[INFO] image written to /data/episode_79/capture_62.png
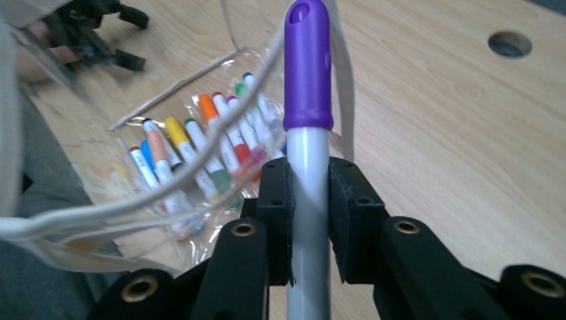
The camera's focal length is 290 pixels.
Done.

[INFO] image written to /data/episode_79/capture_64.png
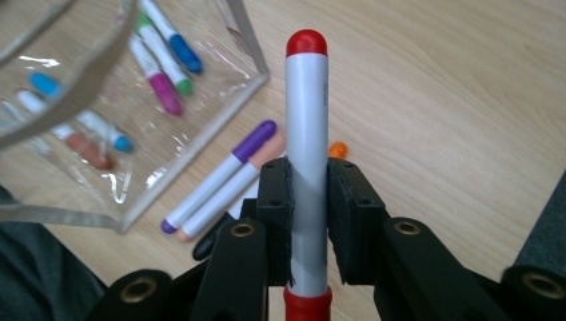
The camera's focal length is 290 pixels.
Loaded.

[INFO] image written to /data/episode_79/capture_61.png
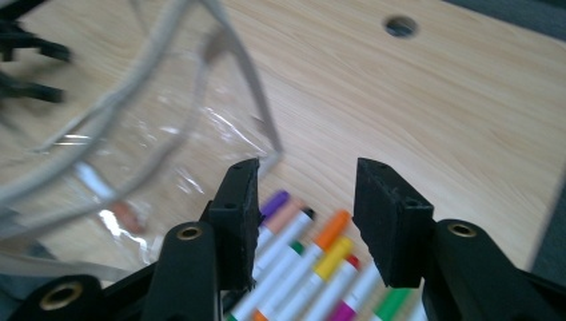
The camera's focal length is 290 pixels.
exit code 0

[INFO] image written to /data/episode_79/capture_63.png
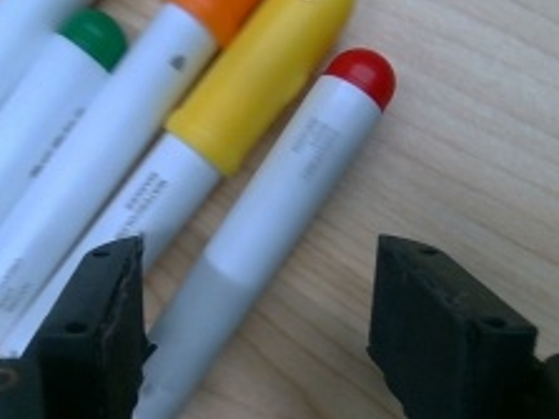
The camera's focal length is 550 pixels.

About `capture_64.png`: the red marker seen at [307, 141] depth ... 0.104 meters
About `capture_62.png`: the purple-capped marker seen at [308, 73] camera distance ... 0.101 meters
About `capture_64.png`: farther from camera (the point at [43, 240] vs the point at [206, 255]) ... the point at [43, 240]
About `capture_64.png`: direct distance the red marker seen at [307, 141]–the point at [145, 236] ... 0.216 meters
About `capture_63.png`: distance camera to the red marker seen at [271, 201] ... 0.107 meters
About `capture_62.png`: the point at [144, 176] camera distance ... 0.327 meters
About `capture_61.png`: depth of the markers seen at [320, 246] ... 0.283 meters
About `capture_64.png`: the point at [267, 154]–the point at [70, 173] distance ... 0.193 meters
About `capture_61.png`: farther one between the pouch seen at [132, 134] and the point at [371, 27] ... the point at [371, 27]
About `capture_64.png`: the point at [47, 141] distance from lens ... 0.287 meters
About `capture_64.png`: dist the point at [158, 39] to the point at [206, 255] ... 0.217 meters
